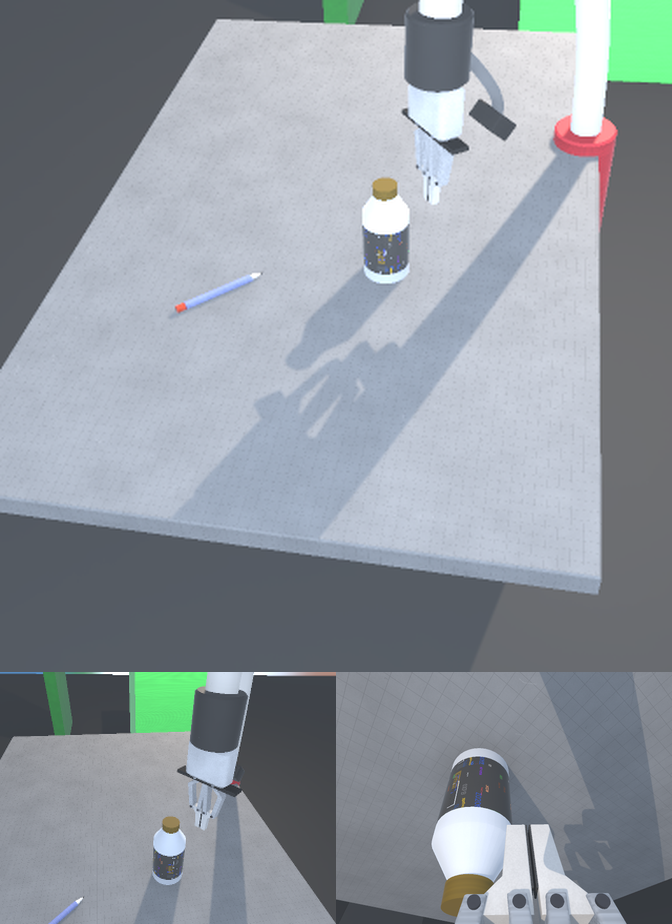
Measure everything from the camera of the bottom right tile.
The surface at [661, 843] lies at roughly 0.308 m from the camera.
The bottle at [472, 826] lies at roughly 0.127 m from the camera.
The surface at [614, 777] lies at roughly 0.222 m from the camera.
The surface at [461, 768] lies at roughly 0.175 m from the camera.
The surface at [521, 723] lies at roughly 0.179 m from the camera.
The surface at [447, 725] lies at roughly 0.179 m from the camera.
